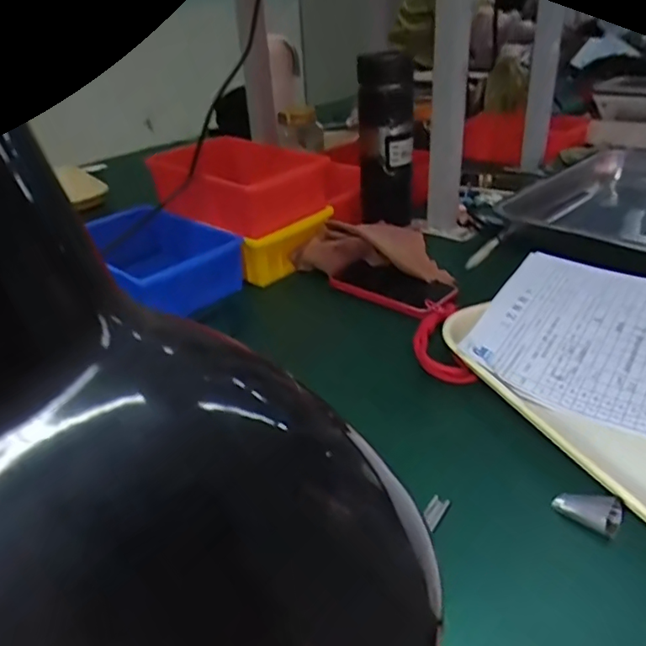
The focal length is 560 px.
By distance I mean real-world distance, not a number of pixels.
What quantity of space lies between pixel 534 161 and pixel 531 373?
1.989 feet

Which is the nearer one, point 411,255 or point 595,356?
point 595,356

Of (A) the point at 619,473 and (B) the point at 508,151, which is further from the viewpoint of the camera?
(B) the point at 508,151

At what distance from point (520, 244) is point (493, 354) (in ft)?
0.818

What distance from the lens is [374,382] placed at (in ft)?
1.728

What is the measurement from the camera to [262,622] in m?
0.082

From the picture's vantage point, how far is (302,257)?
653 mm

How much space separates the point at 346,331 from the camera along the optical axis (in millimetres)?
556

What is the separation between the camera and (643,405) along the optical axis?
406 millimetres

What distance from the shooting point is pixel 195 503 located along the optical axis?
0.085 metres

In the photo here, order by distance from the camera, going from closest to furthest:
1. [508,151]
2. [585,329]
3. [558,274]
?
[585,329] → [558,274] → [508,151]

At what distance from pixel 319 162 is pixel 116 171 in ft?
1.453

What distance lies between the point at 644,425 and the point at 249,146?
23.08 inches

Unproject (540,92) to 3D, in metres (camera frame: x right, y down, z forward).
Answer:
(0.328, -0.347, 0.844)

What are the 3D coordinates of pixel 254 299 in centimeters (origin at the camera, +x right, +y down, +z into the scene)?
(-7.5, -2.5, 61.4)

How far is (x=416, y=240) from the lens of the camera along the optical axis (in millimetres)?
668

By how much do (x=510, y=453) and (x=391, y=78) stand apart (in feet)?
1.369

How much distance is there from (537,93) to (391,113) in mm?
357

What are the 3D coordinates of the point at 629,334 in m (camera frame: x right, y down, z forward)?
(0.261, 0.010, 0.476)

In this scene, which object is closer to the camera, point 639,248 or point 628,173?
point 639,248

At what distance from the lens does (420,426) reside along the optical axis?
49.6cm

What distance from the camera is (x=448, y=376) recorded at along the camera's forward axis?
0.462 m

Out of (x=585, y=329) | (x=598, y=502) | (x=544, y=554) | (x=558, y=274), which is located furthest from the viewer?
(x=558, y=274)
